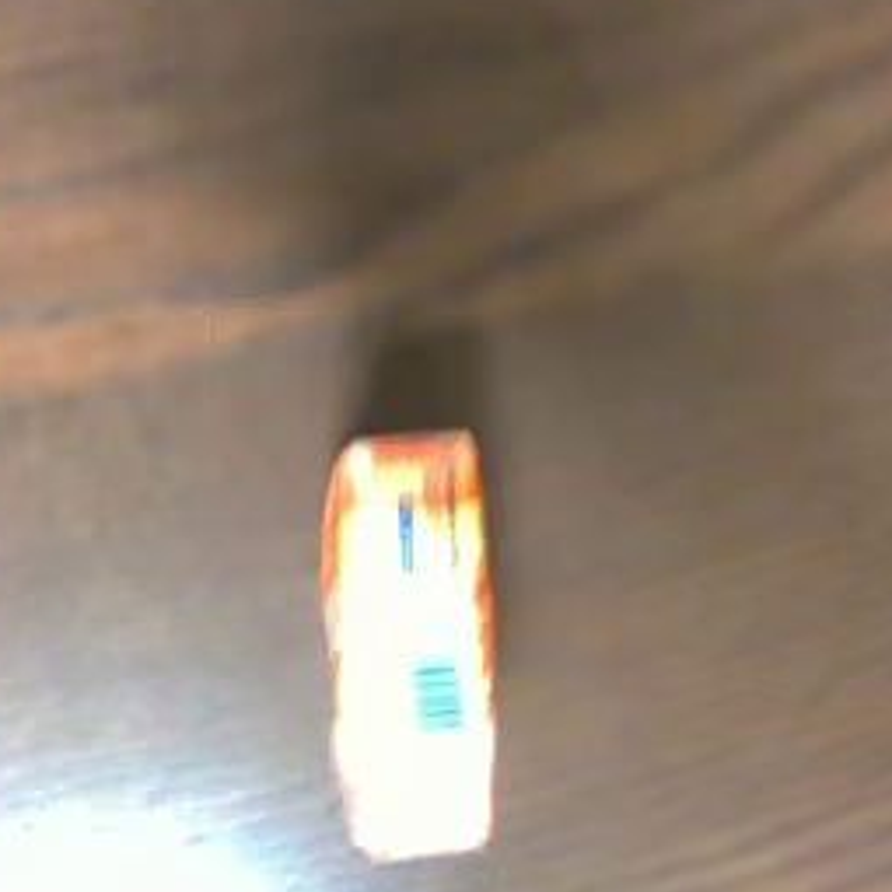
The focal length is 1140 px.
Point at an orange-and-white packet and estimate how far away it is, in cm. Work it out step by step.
Location: (404, 529)
Endpoints: (398, 438), (423, 856)
Span in the image = sqrt((423 - 398)^2 + (856 - 438)^2) = 419 px
Actual span ≈ 7.7 cm
Depth = focal length * actual span / span in the image = 1140 * 7.7 / 419 = 20.9 cm
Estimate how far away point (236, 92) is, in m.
0.27
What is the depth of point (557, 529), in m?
0.27
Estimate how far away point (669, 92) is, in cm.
27.6
